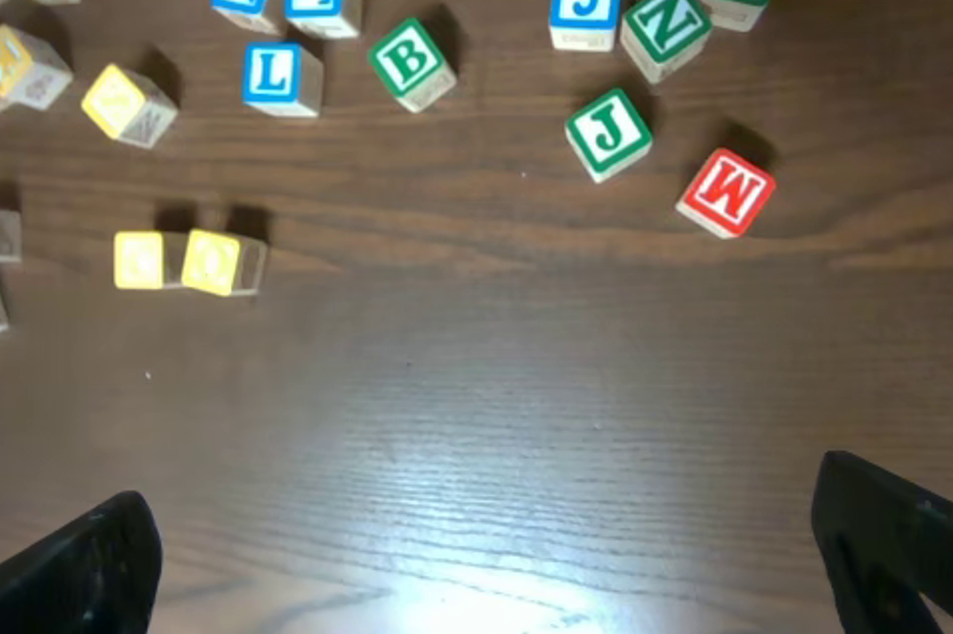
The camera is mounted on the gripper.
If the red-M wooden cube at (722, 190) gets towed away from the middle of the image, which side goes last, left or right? Left
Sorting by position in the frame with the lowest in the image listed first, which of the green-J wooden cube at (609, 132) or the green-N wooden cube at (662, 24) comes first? The green-J wooden cube
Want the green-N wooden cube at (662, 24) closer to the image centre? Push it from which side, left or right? Right
